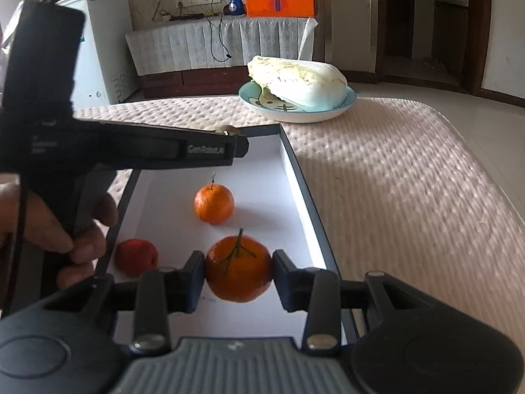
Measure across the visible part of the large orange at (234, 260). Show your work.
True span ≈ 3.1 cm
Edges: (223, 238), (253, 298)
Apparent span = sqrt((253 - 223)^2 + (298 - 238)^2) = 67 px
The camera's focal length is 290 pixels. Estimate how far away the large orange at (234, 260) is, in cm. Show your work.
Distance = focal length * true span / apparent span = 290 * 3.1 / 67 = 13.4 cm
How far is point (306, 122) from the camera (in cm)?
42.9
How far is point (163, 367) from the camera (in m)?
0.05
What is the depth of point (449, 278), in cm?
19.8
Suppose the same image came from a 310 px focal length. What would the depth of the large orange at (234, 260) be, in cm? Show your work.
Distance = focal length * true span / apparent span = 310 * 3.1 / 67 = 14.3 cm
